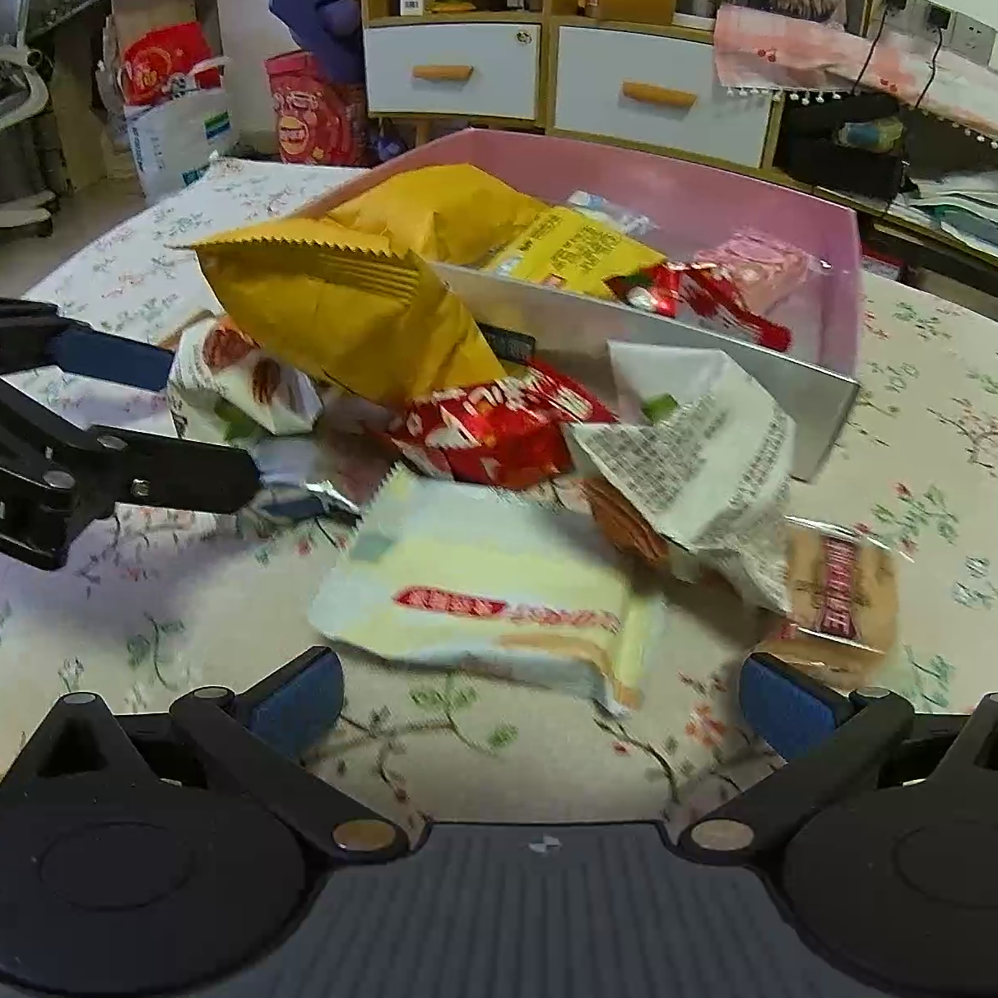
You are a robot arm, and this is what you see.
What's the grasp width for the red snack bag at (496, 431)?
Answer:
about 3.4 cm
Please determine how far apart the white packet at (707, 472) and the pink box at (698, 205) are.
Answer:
about 26.0 cm
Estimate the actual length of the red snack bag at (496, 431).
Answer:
about 6.3 cm
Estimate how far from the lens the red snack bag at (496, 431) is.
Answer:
about 17.2 cm
